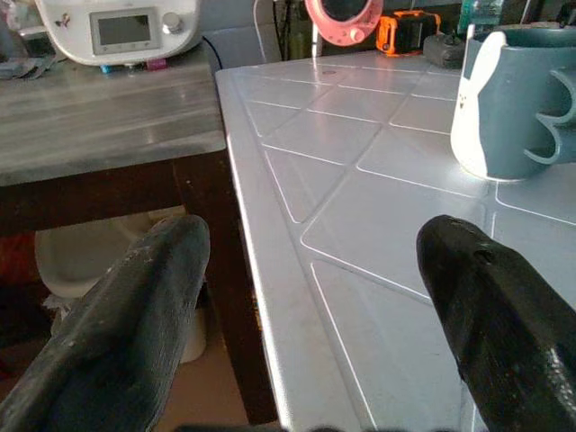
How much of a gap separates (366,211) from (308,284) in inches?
3.06

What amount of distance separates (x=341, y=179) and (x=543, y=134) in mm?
134

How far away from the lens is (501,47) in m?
0.220

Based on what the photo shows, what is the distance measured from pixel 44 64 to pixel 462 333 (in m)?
0.887

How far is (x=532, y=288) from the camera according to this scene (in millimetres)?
65

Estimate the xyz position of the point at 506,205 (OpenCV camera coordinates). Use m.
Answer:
(0.143, -0.007, 0.242)

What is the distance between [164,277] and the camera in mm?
70

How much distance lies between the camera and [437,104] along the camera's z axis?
0.412 metres

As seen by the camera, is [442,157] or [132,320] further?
[442,157]

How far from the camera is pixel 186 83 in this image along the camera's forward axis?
0.564 m

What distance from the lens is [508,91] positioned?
0.734 ft

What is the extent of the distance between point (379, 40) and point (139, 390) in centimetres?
70.1

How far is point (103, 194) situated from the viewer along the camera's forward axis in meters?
0.399

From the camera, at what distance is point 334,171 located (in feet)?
0.976

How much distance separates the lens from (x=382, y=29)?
0.629m

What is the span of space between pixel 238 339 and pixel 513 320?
0.597 metres

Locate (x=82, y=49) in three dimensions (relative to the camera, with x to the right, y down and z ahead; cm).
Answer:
(-36.5, -29.1, 63.8)

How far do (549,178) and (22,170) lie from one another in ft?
1.509

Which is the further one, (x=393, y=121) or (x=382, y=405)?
(x=393, y=121)

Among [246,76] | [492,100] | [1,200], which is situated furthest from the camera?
[246,76]

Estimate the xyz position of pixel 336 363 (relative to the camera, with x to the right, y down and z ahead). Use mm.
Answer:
(19, 62, 153)

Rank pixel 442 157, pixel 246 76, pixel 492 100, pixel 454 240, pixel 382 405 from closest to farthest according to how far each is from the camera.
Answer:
pixel 454 240, pixel 382 405, pixel 492 100, pixel 442 157, pixel 246 76

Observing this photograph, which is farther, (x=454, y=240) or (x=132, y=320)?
(x=454, y=240)
